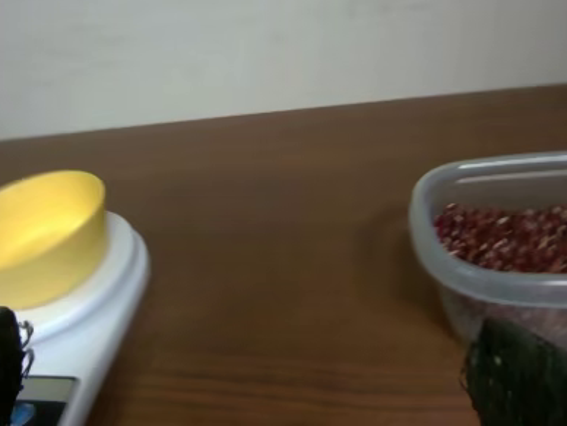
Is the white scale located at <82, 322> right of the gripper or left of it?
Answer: left
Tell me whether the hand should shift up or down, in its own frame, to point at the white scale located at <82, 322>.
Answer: down
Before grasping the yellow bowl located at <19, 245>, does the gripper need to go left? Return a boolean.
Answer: true
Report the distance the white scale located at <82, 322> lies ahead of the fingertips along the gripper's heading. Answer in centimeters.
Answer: 17.2 cm
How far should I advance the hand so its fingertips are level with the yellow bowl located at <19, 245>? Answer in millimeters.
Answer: 246 mm
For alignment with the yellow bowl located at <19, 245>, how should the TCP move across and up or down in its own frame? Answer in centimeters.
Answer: left: 18.9 cm, down: 14.8 cm
